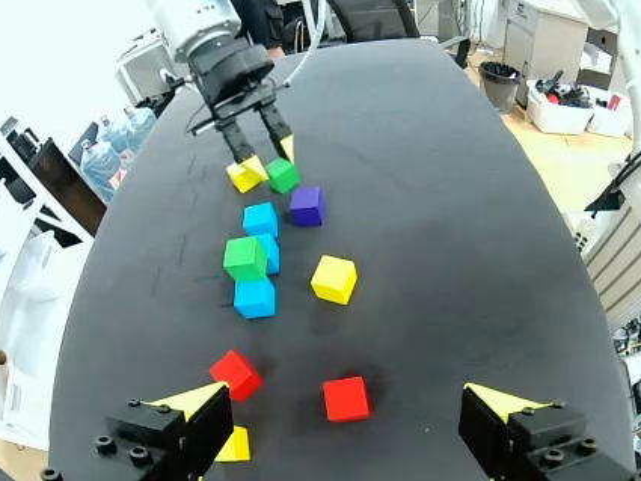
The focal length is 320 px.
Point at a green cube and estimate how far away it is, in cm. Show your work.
Position in the image: (245, 258)
Opposite edges: (245, 237), (245, 281)
Span in the image = 281 - 237 = 44 px
True span: about 3.9 cm
Depth = focal length * true span / span in the image = 320 * 3.9 / 44 = 28.4 cm
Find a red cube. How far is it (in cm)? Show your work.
Position in the image: (346, 397)
Opposite edges: (326, 402), (367, 396)
Span in the image = sqrt((367 - 326)^2 + (402 - 396)^2) = 41 px
True span: about 3.0 cm
Depth = focal length * true span / span in the image = 320 * 3.0 / 41 = 23.4 cm
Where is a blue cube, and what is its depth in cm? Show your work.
Position in the image: (255, 299)
Opposite edges: (234, 299), (275, 299)
Span in the image = 275 - 234 = 41 px
True span: about 3.8 cm
Depth = focal length * true span / span in the image = 320 * 3.8 / 41 = 29.7 cm
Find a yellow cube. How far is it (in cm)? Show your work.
Position in the image: (335, 276)
Opposite edges: (327, 300), (341, 259)
Span in the image = sqrt((341 - 327)^2 + (300 - 259)^2) = 43 px
True span: about 3.9 cm
Depth = focal length * true span / span in the image = 320 * 3.9 / 43 = 29.0 cm
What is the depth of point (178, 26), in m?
0.243
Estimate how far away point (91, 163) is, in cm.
145.7
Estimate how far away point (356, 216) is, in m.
0.349
